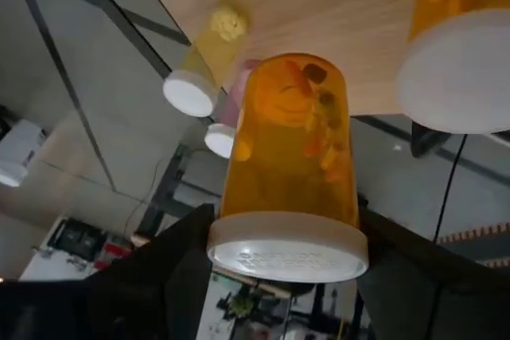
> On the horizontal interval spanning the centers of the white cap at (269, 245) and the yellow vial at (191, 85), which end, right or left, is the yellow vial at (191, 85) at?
left
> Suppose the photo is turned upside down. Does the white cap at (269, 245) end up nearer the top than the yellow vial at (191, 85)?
yes
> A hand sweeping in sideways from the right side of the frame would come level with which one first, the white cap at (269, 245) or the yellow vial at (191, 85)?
the white cap
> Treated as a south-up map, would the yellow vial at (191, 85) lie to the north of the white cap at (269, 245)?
no
